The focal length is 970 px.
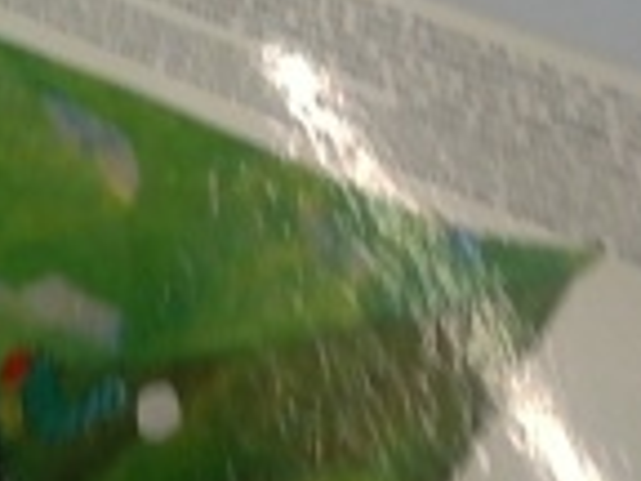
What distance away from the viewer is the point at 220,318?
0.341 ft

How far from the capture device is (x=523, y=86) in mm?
130

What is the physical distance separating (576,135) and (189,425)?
64mm

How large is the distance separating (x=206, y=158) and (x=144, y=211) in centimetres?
1.0

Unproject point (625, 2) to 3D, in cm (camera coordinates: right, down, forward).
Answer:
(4.5, -3.5, 14.1)

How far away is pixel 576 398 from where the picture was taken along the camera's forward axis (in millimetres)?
111

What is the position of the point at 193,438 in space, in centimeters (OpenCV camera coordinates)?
(-1.3, 2.0, 9.9)

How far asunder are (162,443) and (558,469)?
44mm

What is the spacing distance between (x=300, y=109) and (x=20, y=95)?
0.117 ft

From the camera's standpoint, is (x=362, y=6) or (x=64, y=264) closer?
(x=64, y=264)

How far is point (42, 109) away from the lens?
0.120 metres

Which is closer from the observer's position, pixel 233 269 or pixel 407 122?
pixel 233 269

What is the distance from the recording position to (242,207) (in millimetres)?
111

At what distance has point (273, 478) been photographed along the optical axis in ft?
0.317

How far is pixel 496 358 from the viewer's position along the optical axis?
114mm

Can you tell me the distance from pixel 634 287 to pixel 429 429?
3.6 cm

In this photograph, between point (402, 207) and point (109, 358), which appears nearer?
point (109, 358)

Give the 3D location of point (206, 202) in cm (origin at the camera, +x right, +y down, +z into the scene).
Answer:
(-1.3, -0.4, 11.2)

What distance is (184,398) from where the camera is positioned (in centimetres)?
10.0

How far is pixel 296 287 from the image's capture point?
10.5 centimetres

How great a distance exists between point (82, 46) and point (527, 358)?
0.228 feet
